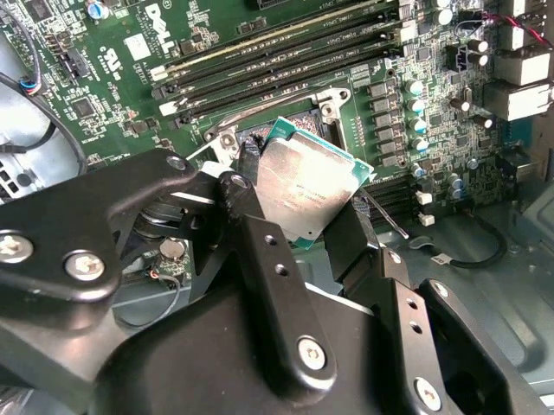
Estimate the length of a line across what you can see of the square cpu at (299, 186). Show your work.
Physical span: about 3.9 cm
Edge pixels: (259, 164), (340, 209)
Apparent span = sqrt((340 - 259)^2 + (209 - 164)^2) = 93 px
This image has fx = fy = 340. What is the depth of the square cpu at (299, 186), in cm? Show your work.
Distance = focal length * physical span / apparent span = 340 * 3.9 / 93 = 14.3 cm
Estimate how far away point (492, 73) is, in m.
0.219
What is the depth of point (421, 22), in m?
0.205
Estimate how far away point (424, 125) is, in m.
0.228
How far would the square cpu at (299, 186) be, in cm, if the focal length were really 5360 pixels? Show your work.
Distance = focal length * physical span / apparent span = 5360 * 3.9 / 93 = 224.8 cm
